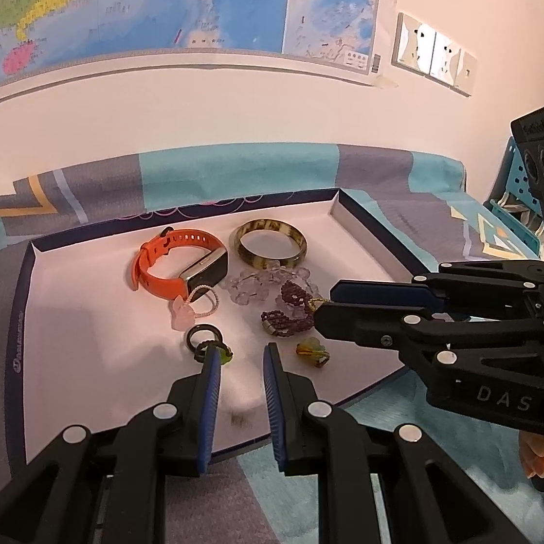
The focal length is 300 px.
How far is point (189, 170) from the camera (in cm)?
30.4
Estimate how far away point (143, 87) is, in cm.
24.4
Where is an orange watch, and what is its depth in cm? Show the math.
Position in the image: (208, 269)
Opposite edges: (133, 260), (227, 269)
Size in the image = √((227 - 133)² + (269 - 260)²) = 94 px
Actual size ≈ 6.8 cm
Depth = focal length · actual size / size in the image = 300 · 6.8 / 94 = 21.7 cm
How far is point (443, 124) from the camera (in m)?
0.40
